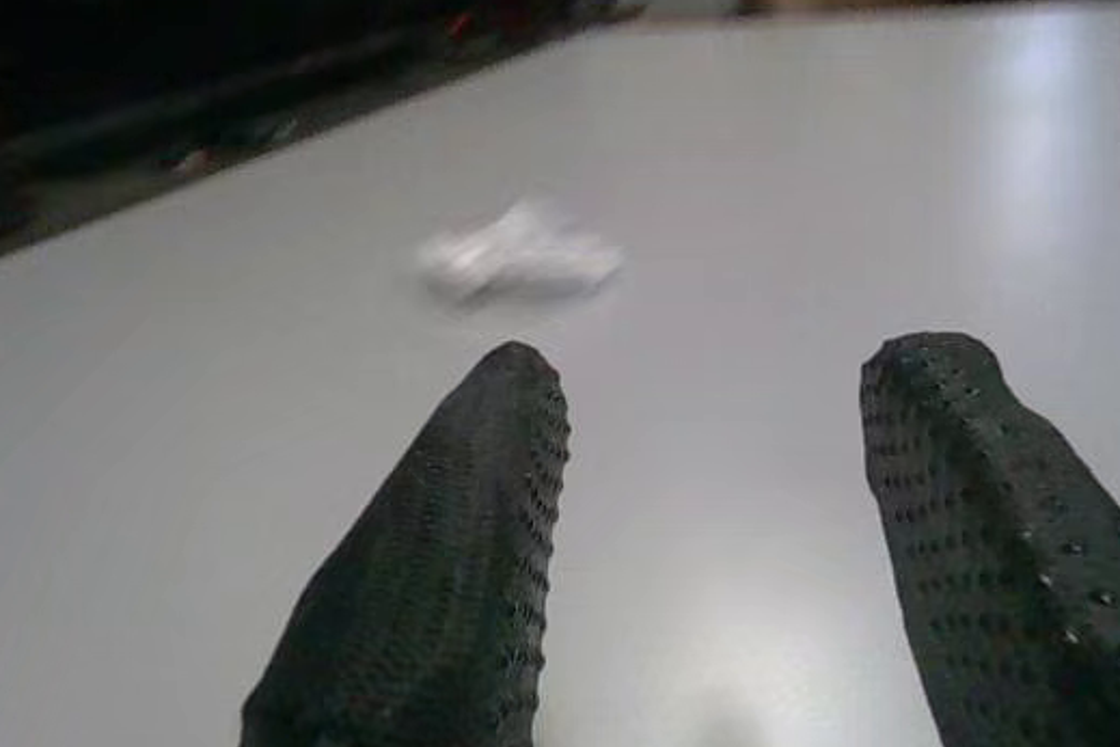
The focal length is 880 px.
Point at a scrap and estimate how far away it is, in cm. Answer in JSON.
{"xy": [518, 253], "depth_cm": 42.5}
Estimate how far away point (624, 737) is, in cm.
19.5
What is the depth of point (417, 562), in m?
0.064
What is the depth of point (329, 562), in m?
0.067
